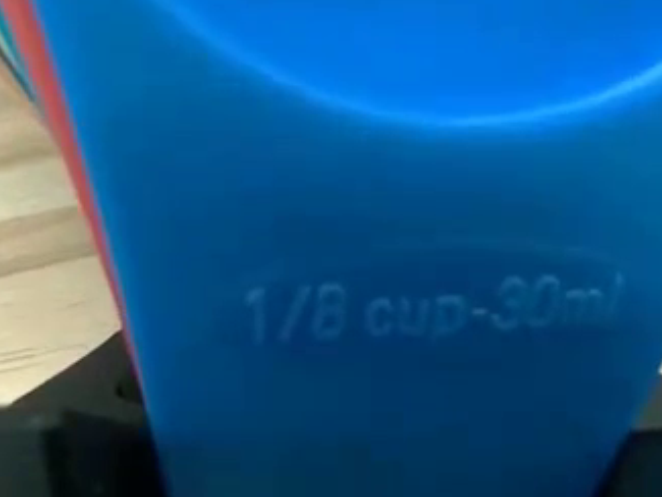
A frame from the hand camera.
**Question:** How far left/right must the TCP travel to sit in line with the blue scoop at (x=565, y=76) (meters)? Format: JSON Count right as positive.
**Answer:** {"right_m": 0.01}

